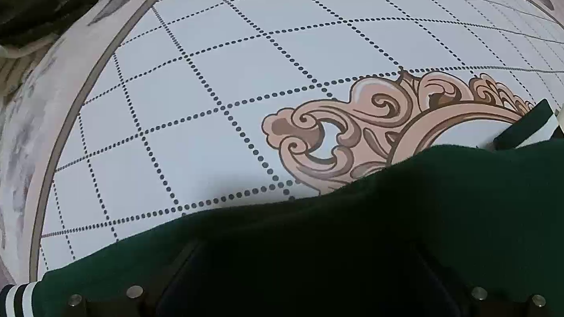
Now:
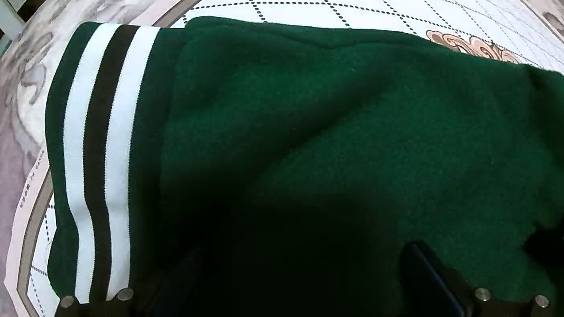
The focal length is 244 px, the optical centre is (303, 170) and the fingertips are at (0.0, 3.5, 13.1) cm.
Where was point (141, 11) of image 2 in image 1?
[34, 167]
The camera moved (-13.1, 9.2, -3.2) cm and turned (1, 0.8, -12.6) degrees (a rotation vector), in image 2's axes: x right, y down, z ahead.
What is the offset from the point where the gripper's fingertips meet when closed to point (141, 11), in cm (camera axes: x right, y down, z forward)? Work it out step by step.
In image 1: (34, 167)
Lens distortion: too large to triangulate
Depth ~ 15.7 cm
Right of the camera ~ -15.4 cm
Down from the camera ~ -15.2 cm
From the fingertips = (right, down, depth) - fingertips = (-15.4, -15.2, 15.7) - (0.0, 3.5, 13.1) = (-15.4, -18.7, 2.6) cm
Between the fingers? no
